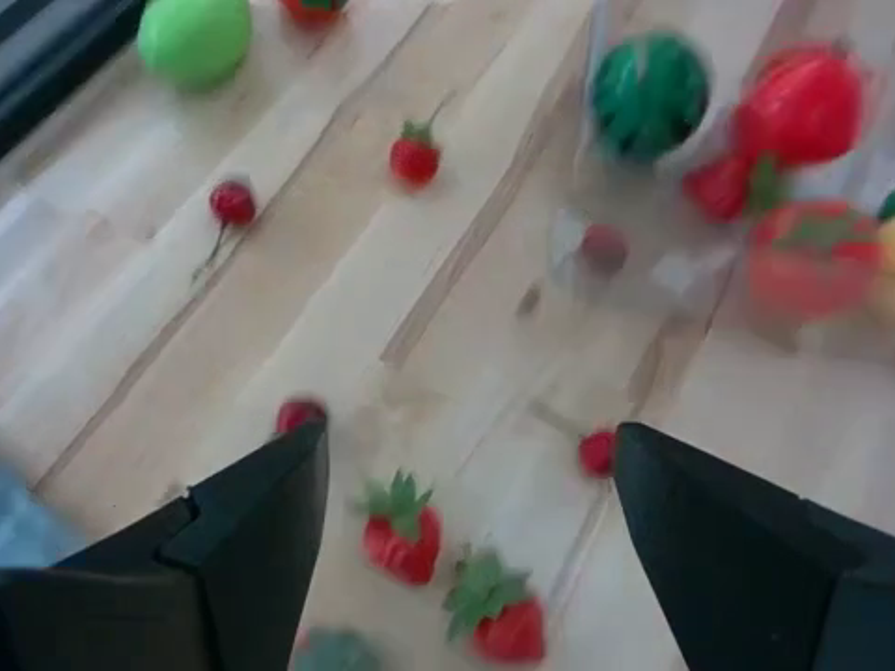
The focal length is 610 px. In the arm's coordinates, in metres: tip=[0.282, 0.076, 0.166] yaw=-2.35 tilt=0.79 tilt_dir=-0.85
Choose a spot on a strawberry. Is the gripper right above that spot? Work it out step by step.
Strawberry: pixel (403, 530)
Where the gripper would land: (420, 540)
Error right in the picture ≈ -0.007 m
Error up in the picture ≈ 0.003 m
Picture right, in the arm's axes = (cos(yaw), sin(yaw)) = (cos(-2.35), sin(-2.35)) = (-0.703, -0.711)
Picture up, in the arm's axes = (-sin(yaw), cos(yaw)) = (0.711, -0.703)
Move = error right × picture right + error up × picture up = -0.007 × (-0.703, -0.711) + 0.003 × (0.711, -0.703) = (0.007, 0.003) m
New position = tip + move = (0.282, 0.076) + (0.007, 0.003) = (0.289, 0.079) m
Distance to move = √(0.007² + 0.003²) = 0.008 m
Lined up (within 0.02 m)? 0.008 < 0.02, so yes
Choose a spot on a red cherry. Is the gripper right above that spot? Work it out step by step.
Red cherry: pixel (304, 409)
Where the gripper would land: (420, 540)
Error right in the picture ≈ -0.050 m
Error up in the picture ≈ 0.055 m
Picture right, in the arm's axes = (cos(yaw), sin(yaw)) = (cos(-2.35), sin(-2.35)) = (-0.703, -0.711)
Picture up, in the arm's axes = (-sin(yaw), cos(yaw)) = (0.711, -0.703)
Move = error right × picture right + error up × picture up = -0.050 × (-0.703, -0.711) + 0.055 × (0.711, -0.703) = (0.074, -0.003) m
New position = tip + move = (0.282, 0.076) + (0.074, -0.003) = (0.356, 0.073) m
Distance to move = √(0.074² + (-0.003)²) = 0.074 m
Lined up (within 0.02 m)? 0.074 ≥ 0.02, so no
